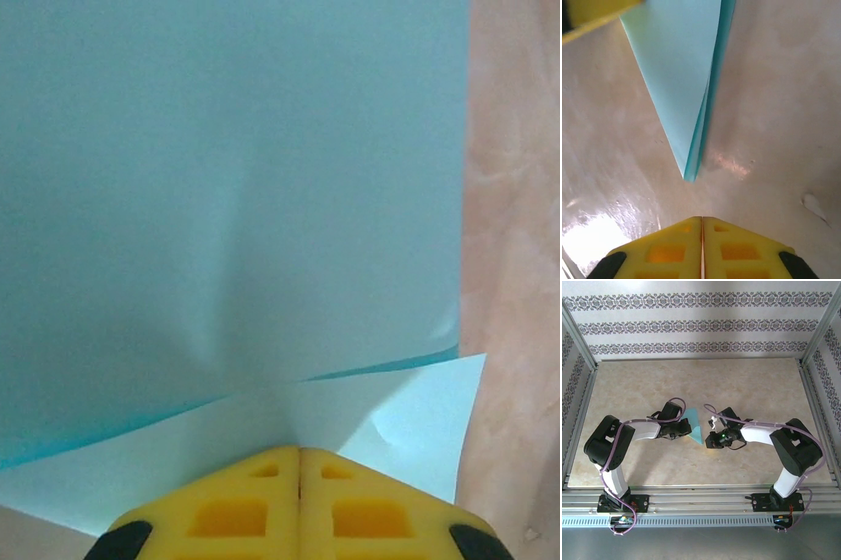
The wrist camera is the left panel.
<question>How distant is the paper near (194, 208) from the gripper fingertips in m?</question>
<answer>~0.054 m</answer>
